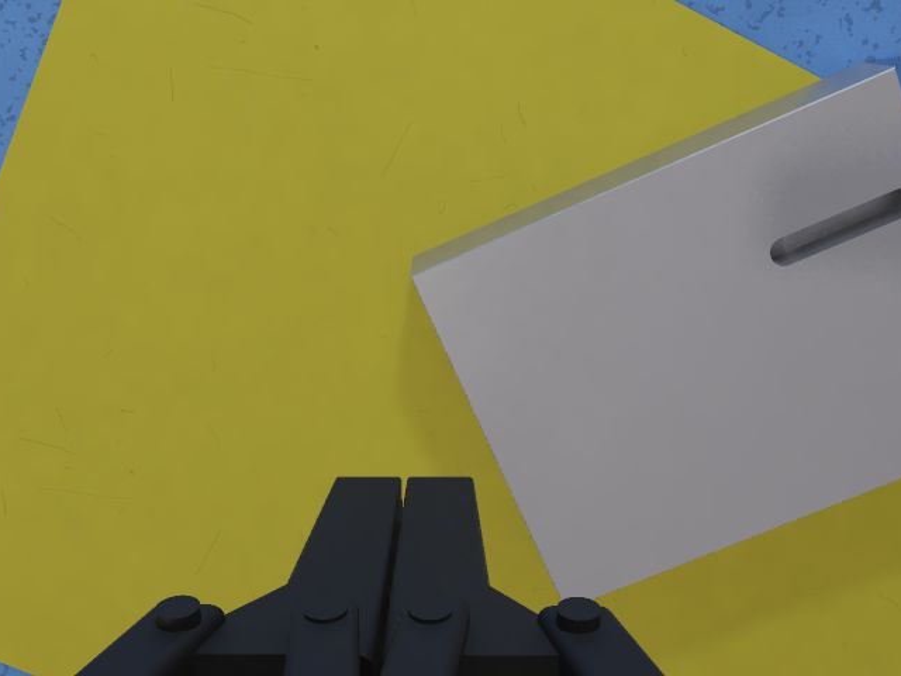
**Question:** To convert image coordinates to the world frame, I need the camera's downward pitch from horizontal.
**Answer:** 73°

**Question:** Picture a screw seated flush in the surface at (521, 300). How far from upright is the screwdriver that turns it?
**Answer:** 0°

